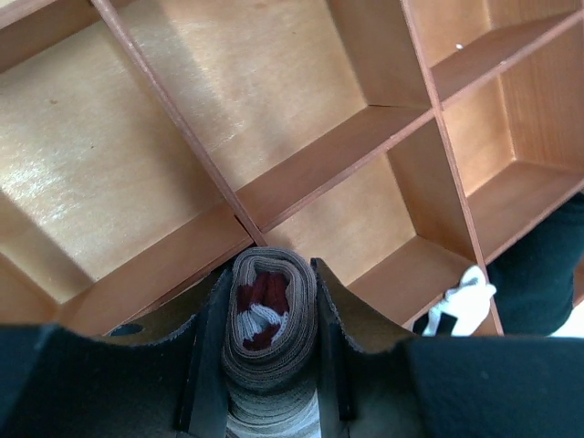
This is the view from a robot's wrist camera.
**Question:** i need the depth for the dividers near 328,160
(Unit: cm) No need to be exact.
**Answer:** That's 15 cm.

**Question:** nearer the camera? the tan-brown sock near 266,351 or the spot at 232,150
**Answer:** Looks like the tan-brown sock near 266,351.

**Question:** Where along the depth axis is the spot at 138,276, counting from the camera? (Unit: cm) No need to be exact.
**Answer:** About 15 cm.

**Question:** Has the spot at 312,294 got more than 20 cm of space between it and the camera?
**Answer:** no

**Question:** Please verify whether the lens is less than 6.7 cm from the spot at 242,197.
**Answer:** no

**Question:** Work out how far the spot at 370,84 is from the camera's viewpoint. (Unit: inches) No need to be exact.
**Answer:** It's roughly 7 in from the lens.

